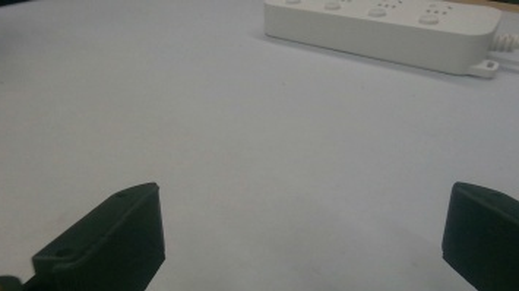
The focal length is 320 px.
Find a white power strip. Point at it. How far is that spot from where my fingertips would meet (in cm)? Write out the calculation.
Where the fingertips would meet: pixel (293, 193), depth ≈ 11.2 cm
White power strip: pixel (420, 32), depth ≈ 24.1 cm
Ahead = object depth - fingertip depth = 24.1 - 11.2 = 12.9 cm
Right of the fingertips ≈ 10.7 cm
Down from the fingertips ≈ -11.5 cm
Distance = √(ahead² + right² + down²) = √(12.9² + 10.7² + (-11.5)²) = 20.3 cm
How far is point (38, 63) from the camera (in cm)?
31.2
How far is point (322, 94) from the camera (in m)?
0.237
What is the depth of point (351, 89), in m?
0.239
